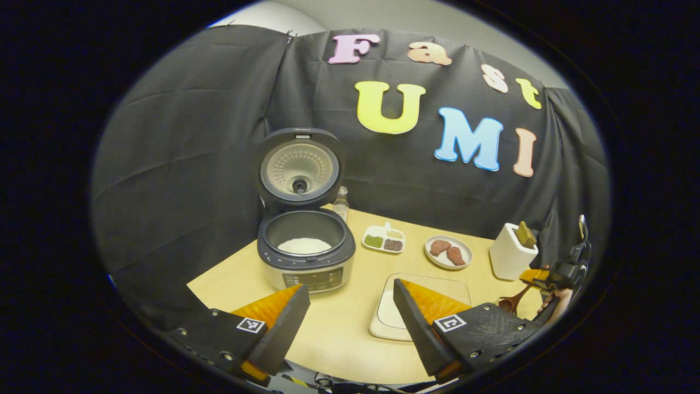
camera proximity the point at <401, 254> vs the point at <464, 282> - the point at <464, 282>
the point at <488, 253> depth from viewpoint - 57 cm
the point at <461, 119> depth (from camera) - 61 cm
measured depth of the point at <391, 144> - 75 cm
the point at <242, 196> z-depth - 83 cm
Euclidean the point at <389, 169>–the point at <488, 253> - 65 cm
